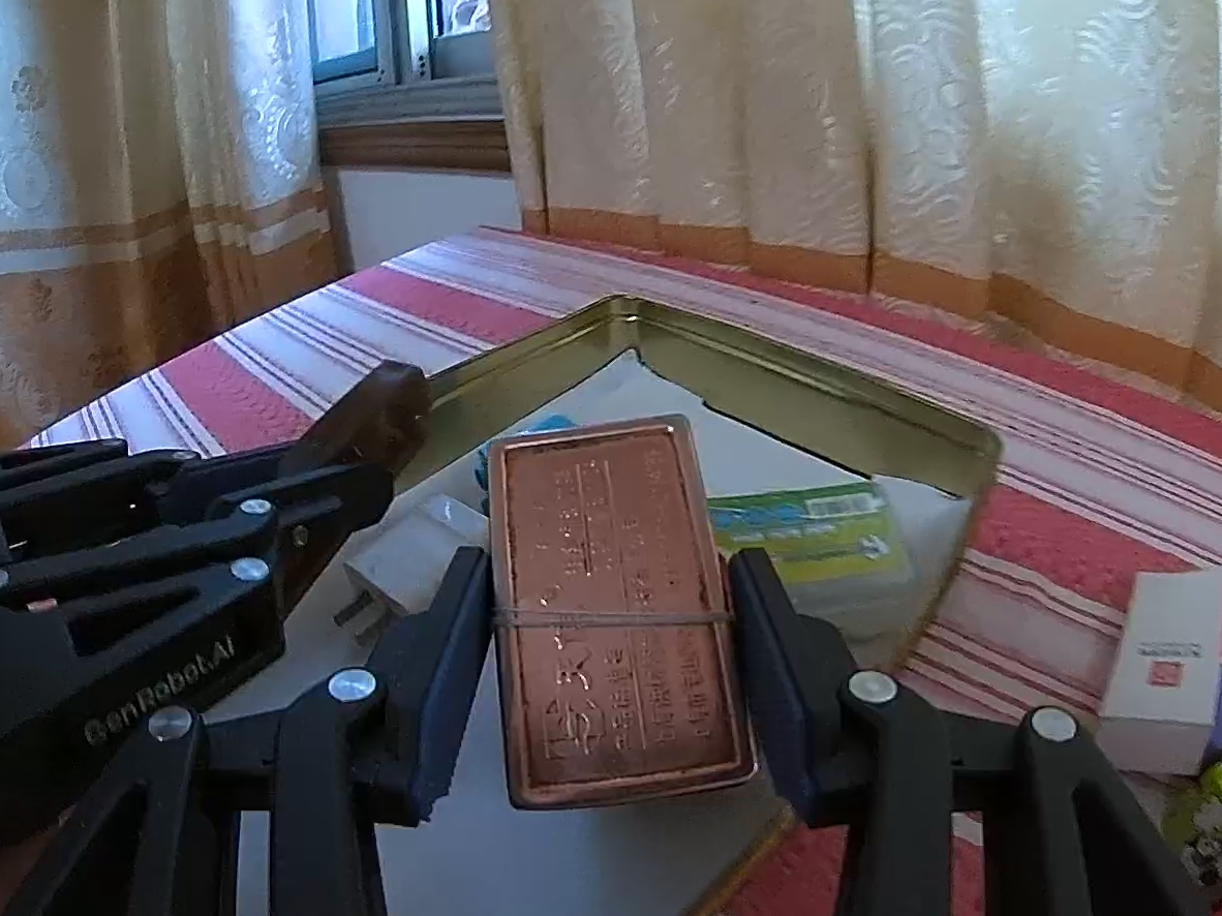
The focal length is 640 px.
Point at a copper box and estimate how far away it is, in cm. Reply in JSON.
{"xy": [621, 609], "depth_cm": 10.7}
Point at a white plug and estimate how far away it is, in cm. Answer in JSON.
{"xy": [420, 557], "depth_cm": 20.0}
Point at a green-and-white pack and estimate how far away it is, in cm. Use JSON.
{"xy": [818, 537], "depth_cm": 19.0}
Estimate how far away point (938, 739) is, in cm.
6.1
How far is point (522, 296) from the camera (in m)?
0.46
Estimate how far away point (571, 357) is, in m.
0.30
